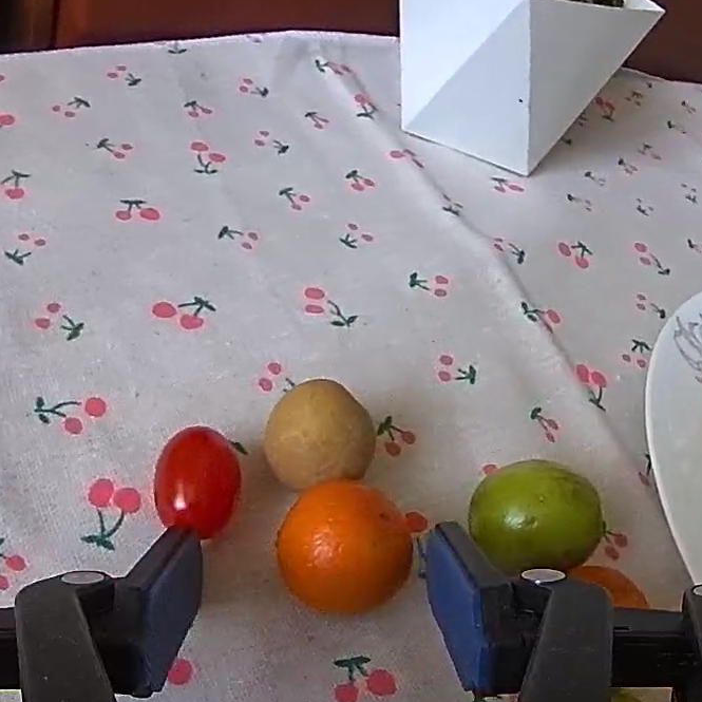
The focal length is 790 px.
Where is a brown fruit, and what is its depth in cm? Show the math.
Position in the image: (321, 433)
Endpoints: (262, 443), (374, 423)
Size in pixels = √((374 - 262)² + (443 - 423)²) = 114 px
Physical size ≈ 2.6 cm
Depth = focal length · physical size / size in pixels = 790 · 2.6 / 114 = 18.0 cm
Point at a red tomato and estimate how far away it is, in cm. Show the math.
Position in the image: (196, 480)
Endpoints: (155, 466), (240, 495)
Size in pixels = √((240 - 155)² + (495 - 466)²) = 90 px
Physical size ≈ 2.0 cm
Depth = focal length · physical size / size in pixels = 790 · 2.0 / 90 = 17.6 cm
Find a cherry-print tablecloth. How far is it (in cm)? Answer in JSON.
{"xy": [25, 299], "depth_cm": 20.7}
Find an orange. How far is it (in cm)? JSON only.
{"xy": [344, 544], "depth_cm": 15.9}
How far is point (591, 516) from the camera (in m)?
0.179
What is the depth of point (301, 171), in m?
0.283
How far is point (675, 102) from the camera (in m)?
0.424
